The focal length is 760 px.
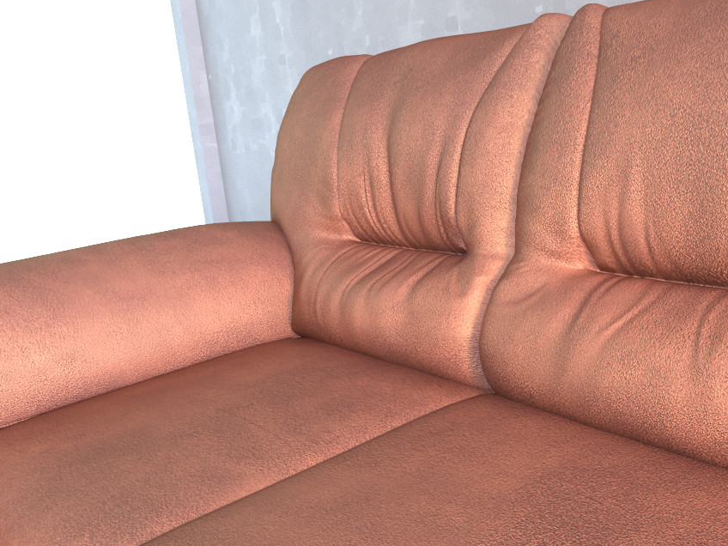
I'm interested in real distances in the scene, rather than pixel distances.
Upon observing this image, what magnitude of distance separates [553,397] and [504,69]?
0.51 m

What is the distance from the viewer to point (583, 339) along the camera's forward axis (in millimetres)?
906

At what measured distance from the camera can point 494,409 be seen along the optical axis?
100 centimetres

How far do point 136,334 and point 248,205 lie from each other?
256 cm

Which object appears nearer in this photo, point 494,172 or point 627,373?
point 627,373

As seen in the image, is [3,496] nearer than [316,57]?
Yes

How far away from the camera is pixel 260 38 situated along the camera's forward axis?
341 centimetres

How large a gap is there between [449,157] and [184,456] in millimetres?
585

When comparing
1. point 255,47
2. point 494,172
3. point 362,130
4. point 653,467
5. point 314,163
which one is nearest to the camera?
point 653,467

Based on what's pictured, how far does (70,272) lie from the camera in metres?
1.35

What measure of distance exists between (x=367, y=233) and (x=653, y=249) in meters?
0.60

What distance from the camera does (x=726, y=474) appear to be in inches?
30.8

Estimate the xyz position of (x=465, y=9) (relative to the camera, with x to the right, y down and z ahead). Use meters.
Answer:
(0.33, -0.85, 2.43)

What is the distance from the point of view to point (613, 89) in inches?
38.0

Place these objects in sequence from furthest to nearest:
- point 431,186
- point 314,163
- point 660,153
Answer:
point 314,163, point 431,186, point 660,153

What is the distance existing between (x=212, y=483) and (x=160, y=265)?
24.5 inches

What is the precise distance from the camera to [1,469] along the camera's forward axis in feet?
3.36

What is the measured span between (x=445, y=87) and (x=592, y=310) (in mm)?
479

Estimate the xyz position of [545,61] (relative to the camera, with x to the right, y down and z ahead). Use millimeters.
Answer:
(269, -314, 1125)

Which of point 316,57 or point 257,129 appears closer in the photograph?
point 316,57

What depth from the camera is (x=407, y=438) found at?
95 centimetres

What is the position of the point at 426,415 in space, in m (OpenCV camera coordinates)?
(0.08, 0.19, 1.03)

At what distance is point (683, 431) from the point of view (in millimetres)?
800
